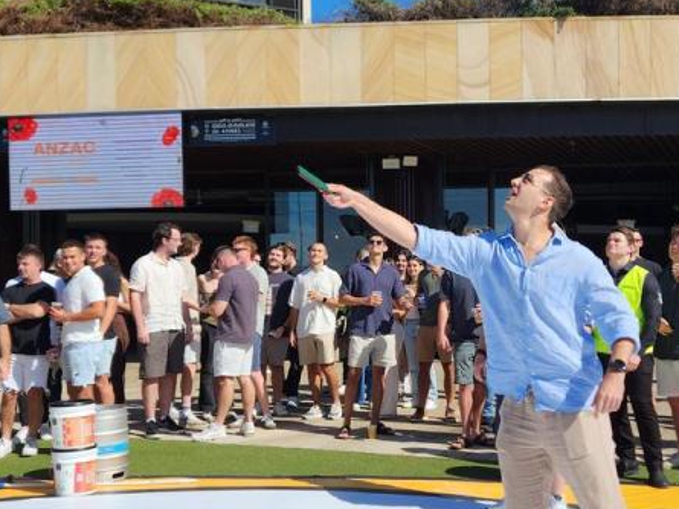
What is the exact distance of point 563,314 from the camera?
3.56m

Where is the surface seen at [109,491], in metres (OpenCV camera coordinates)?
(-1.59, 1.64, 6.74)

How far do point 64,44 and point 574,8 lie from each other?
8.68 meters

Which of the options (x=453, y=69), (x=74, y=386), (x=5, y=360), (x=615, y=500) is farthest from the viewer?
(x=453, y=69)

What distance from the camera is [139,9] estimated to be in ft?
55.5

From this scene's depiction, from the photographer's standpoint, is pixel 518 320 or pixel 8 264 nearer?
pixel 518 320

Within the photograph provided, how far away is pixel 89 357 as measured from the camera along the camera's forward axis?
798 cm

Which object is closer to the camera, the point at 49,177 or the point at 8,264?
the point at 49,177

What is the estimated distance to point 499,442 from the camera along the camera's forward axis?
3.68 meters

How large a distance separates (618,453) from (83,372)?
431cm

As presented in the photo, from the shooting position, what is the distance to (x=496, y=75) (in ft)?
46.2

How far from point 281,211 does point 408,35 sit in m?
5.32

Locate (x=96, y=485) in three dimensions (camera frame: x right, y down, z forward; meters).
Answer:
(-1.70, 1.62, 6.83)

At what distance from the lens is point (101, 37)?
14.9 metres

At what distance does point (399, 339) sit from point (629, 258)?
166 inches

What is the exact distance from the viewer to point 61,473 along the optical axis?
664cm

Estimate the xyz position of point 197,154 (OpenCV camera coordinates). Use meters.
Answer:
(-2.51, -1.78, 16.76)

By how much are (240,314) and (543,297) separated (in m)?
5.36

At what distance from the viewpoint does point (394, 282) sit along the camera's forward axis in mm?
9281

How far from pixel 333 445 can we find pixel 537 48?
26.1 ft

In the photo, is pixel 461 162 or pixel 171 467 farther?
pixel 461 162

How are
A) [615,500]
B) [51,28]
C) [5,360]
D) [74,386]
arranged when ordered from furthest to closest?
[51,28] → [74,386] → [5,360] → [615,500]

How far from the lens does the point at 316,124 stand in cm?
1479
